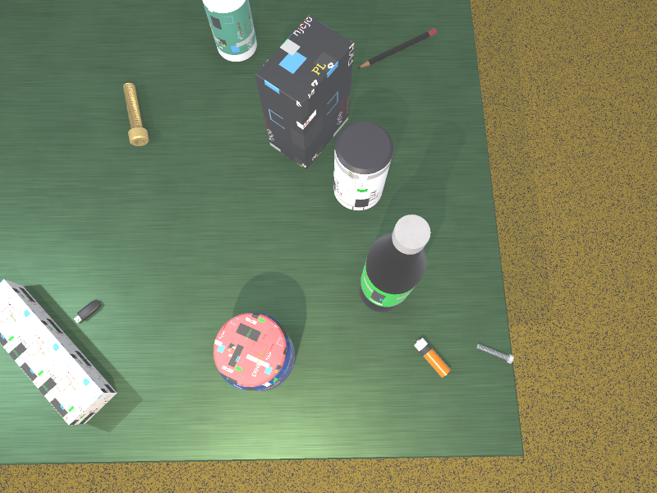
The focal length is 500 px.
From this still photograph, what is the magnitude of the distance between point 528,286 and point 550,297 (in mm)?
74

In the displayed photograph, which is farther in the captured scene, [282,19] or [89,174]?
[282,19]

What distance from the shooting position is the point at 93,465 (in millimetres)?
1413

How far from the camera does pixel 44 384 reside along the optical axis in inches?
22.09

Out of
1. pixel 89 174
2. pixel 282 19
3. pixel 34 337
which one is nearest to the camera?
pixel 34 337

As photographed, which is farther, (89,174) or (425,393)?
(89,174)

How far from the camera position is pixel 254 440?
58.3cm

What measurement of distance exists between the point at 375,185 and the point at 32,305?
0.438 meters

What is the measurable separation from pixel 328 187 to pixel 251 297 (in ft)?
0.585

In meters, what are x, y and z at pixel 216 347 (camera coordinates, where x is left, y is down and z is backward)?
(0.113, 0.103, -0.506)

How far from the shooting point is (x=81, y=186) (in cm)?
67.4

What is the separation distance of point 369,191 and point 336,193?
0.211ft

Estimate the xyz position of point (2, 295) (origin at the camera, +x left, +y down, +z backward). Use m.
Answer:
(0.385, 0.058, -0.590)

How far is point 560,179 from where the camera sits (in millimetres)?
1675

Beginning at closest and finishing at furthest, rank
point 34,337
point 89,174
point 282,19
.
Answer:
1. point 34,337
2. point 89,174
3. point 282,19

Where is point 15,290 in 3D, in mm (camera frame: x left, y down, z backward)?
(374, 52, -595)

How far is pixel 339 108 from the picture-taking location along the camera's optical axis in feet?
2.110

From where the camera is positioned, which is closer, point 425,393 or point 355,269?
point 425,393

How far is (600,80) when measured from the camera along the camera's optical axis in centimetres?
178.7

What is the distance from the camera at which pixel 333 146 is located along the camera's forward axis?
69.3 cm

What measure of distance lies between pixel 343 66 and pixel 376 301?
270 mm

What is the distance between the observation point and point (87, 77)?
72.3 cm

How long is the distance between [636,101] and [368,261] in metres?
1.723
